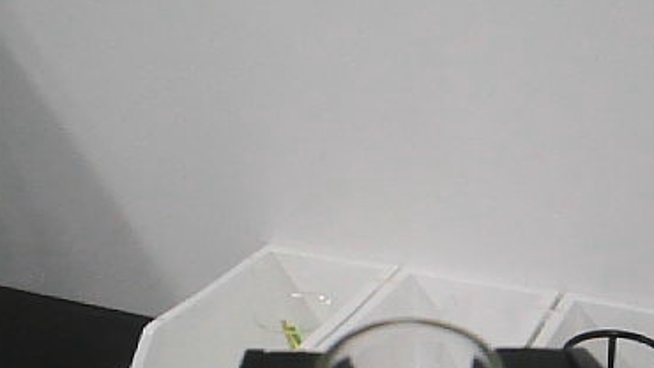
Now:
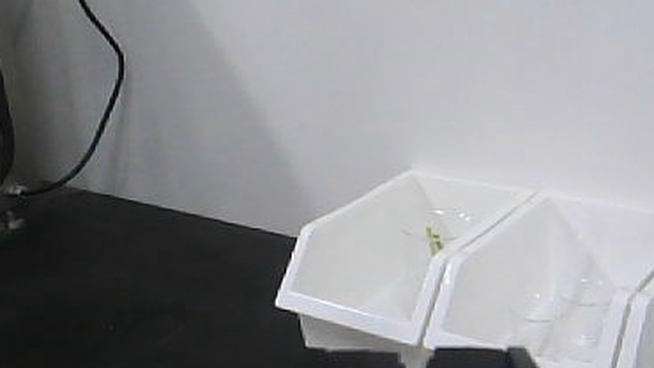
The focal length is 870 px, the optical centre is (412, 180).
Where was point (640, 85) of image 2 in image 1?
[497, 163]
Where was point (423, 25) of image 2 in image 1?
[274, 98]
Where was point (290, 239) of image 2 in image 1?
[143, 320]
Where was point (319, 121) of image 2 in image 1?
[168, 195]
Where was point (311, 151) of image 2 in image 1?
[162, 227]
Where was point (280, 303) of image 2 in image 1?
out of view
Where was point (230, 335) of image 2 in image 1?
out of view
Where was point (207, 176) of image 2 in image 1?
[49, 253]
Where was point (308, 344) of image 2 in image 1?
out of view
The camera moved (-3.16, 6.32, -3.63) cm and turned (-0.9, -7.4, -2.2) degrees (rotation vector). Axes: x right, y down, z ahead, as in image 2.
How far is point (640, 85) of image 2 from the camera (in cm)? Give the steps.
In image 1: (497, 163)
Lens distortion: small
Without the rotation = (497, 163) rotated by (0.9, 7.4, 2.2) degrees = (613, 154)
Parallax in y = 154 - 85 = 69 px
Pixels from centre = 154 - 180 = -26 px
Depth = (focal length · move down - pixels from centre · move ahead) / parallax = (870 · 6.32 - (-26) · (-3.63)) / 69 = (5498.4 - 94.38) / 69 = 5404.02 / 69 = 78.3 cm
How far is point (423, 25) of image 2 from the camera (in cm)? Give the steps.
In image 1: (274, 98)
Lens distortion: small
Without the rotation = (274, 98) rotated by (0.9, 7.4, 2.2) degrees = (391, 82)
Parallax in y = 82 - 25 = 57 px
Pixels from centre = 82 - 180 = -98 px
Depth = (focal length · move down - pixels from centre · move ahead) / parallax = (870 · 6.32 - (-98) · (-3.63)) / 57 = (5498.4 - 355.74) / 57 = 5142.66 / 57 = 90.2 cm
